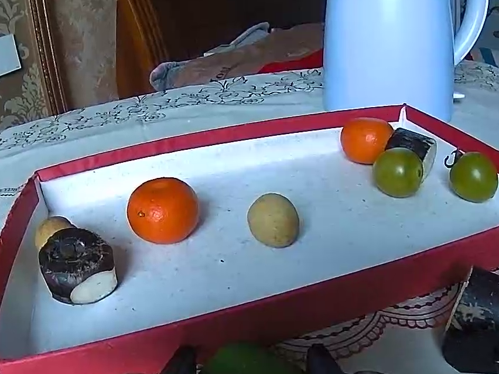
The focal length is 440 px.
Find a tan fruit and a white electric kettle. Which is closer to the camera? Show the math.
Tan fruit: at (274, 219), depth: about 23.5 cm
White electric kettle: at (396, 14), depth: about 36.4 cm
Depths: 23.5 < 36.4
Answer: tan fruit
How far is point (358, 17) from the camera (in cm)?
37.8
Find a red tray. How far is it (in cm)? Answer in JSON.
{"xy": [284, 319], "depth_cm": 17.5}
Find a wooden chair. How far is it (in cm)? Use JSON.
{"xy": [208, 14], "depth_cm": 129.4}
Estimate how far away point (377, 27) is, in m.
0.375
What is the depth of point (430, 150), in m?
0.282
